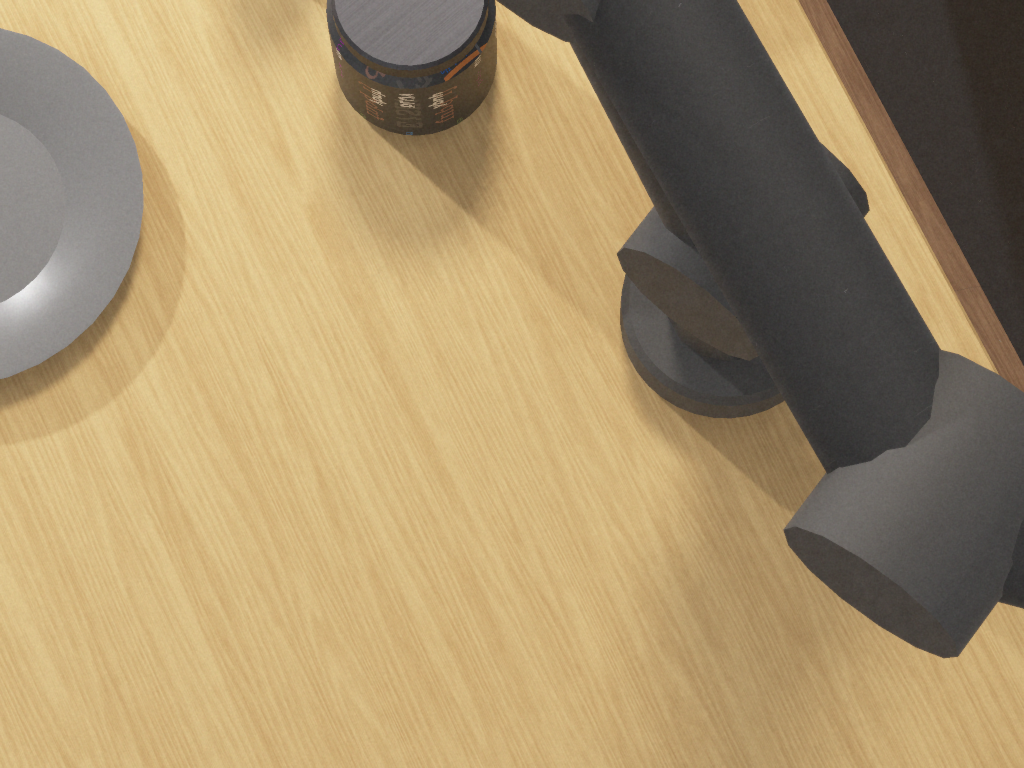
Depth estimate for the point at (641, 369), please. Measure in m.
I'd estimate 1.62 m.
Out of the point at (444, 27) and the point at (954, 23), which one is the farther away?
Farther: the point at (954, 23)
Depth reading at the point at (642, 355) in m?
About 1.61 m from the camera.
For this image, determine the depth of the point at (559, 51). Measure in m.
Roughly 1.69 m.
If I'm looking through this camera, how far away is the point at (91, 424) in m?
Approximately 1.63 m.
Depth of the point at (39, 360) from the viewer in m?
1.63 m, roughly.
